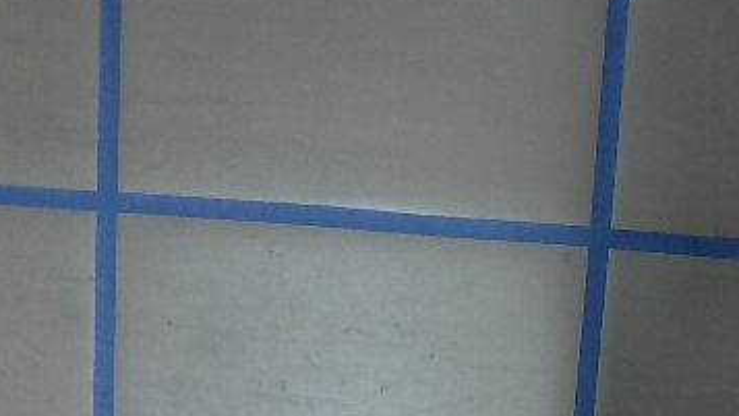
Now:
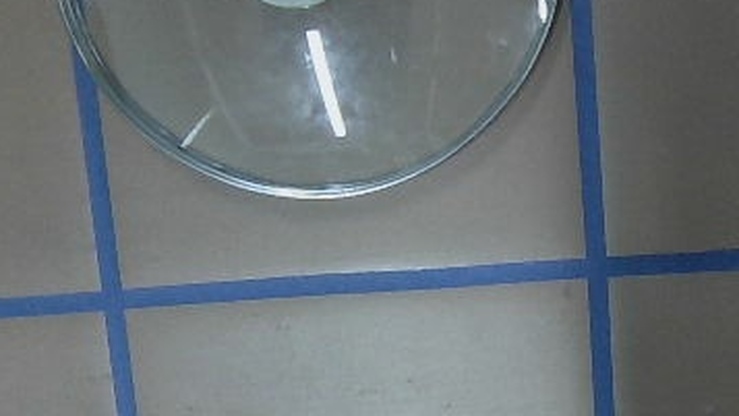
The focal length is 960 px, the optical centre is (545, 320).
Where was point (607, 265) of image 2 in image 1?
[609, 237]
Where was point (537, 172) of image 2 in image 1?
[553, 134]
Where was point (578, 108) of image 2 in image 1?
[602, 77]
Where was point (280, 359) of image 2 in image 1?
[269, 285]
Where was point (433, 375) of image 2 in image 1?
[421, 323]
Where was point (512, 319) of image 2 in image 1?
[507, 277]
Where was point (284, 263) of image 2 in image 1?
[287, 190]
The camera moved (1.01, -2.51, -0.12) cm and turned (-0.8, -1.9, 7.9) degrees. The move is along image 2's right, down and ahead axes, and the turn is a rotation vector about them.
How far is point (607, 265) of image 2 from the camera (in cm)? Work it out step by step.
Same point in image 1: (609, 237)
Lens distortion: small
Without the rotation = (609, 237) rotated by (0.8, 1.9, -7.9) degrees = (628, 213)
Shift in y = 213 - 265 = -52 px
Pixels from centre = 213 - 320 = -107 px
Depth = (focal length * move down - pixels from centre * move ahead) / shift = (960 * (-2.51) - (-107) * (-0.12)) / (-52) = (-2409.6 - 12.84) / (-52) = -2422.44 / (-52) = 46.6 cm
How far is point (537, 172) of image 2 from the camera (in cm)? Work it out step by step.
Same point in image 1: (553, 134)
Lens distortion: small
Without the rotation = (553, 134) rotated by (0.8, 1.9, -7.9) degrees = (558, 118)
Shift in y = 118 - 172 = -54 px
Pixels from centre = 118 - 320 = -202 px
Depth = (focal length * move down - pixels from centre * move ahead) / shift = (960 * (-2.51) - (-202) * (-0.12)) / (-54) = (-2409.6 - 24.24) / (-54) = -2433.84 / (-54) = 45.1 cm
